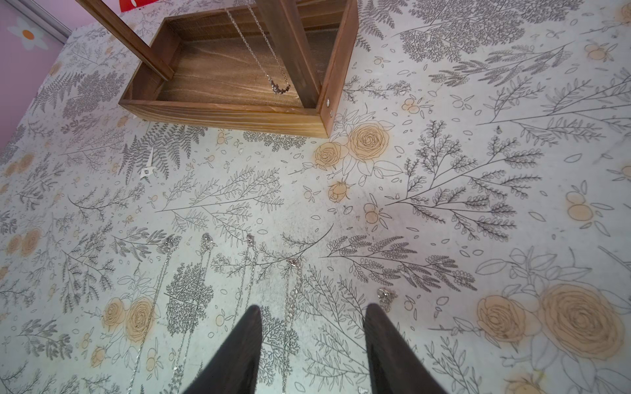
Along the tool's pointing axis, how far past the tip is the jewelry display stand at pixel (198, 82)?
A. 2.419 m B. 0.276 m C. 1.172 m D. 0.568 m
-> B
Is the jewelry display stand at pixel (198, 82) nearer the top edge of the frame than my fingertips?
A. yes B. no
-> A
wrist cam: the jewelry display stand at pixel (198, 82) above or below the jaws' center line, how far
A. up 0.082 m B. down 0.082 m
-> A
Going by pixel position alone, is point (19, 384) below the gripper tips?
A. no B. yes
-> B
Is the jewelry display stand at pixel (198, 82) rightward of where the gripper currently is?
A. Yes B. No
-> B
